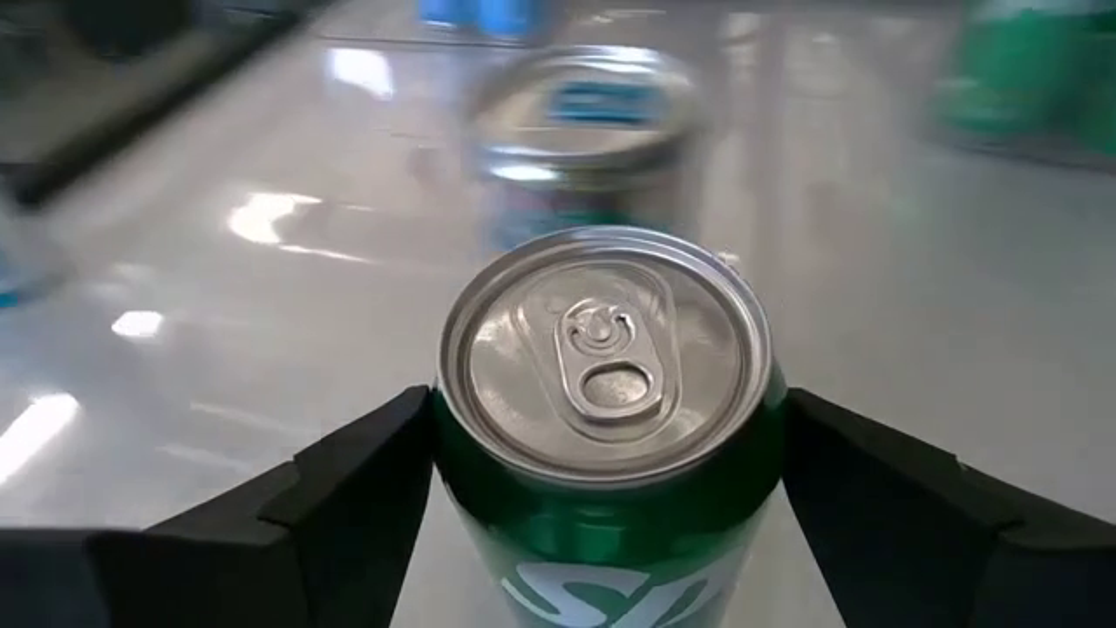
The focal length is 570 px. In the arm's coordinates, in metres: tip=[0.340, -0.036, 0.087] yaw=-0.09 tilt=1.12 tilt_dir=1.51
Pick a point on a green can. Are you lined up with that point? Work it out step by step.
Green can: at (604, 410)
Going straight down, the gripper lands at: (614, 418)
Offset right in the picture: about -0.003 m
Offset up in the picture: about -0.014 m
Picture right, in the arm's axes = (cos(yaw), sin(yaw)) = (cos(-0.09), sin(-0.09)) = (0.996, -0.090)
Picture up, in the arm's axes = (-sin(yaw), cos(yaw)) = (0.090, 0.996)
Move = offset right * picture right + offset up * picture up = -0.003 * (0.996, -0.090) + (-0.014) * (0.090, 0.996) = (-0.004, -0.014) m
Goal = tip + move = (0.340, -0.036) + (-0.004, -0.014) = (0.336, -0.050) m
Length of the move = sqrt((-0.004)^2 + (-0.014)^2) = 0.015 m
Lined up (within 0.02 m)? 0.015 < 0.02, so yes
